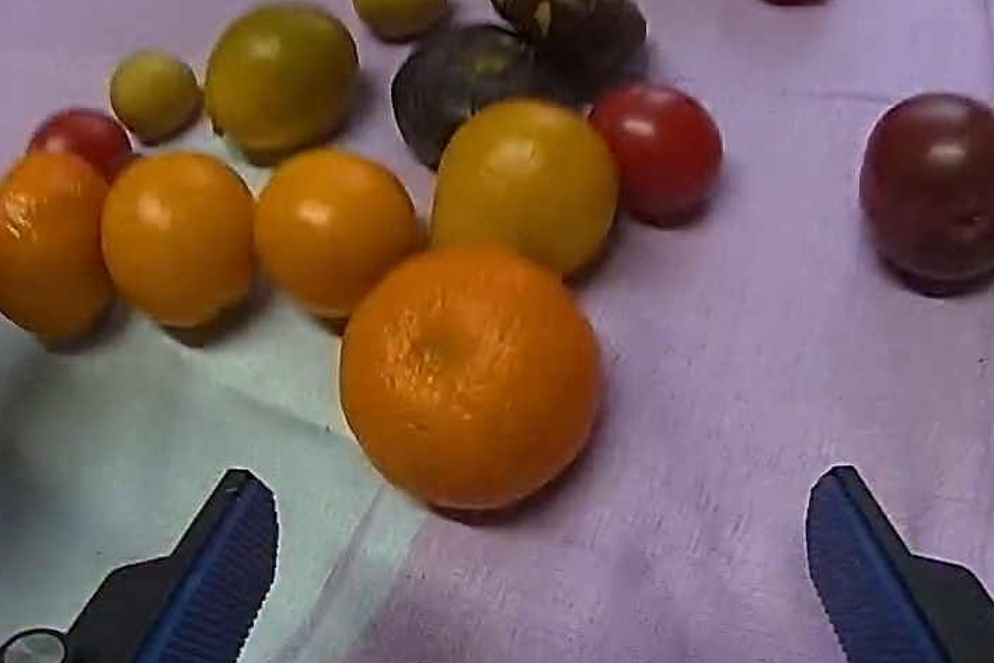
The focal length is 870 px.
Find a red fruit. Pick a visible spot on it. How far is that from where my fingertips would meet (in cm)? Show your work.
Where the fingertips would meet: pixel (551, 494), depth ≈ 12.9 cm
Red fruit: pixel (661, 139), depth ≈ 18.2 cm
Ahead = object depth - fingertip depth = 18.2 - 12.9 = 5.3 cm
Right of the fingertips ≈ 2.4 cm
Down from the fingertips ≈ -6.1 cm
Total distance = √(ahead² + right² + down²) = √(5.3² + 2.4² + (-6.1)²) = 8.4 cm
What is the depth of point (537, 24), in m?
0.20
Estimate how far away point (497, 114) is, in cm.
17.2
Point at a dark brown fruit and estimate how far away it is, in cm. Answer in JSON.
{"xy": [948, 189], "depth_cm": 15.4}
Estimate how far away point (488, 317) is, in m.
0.14
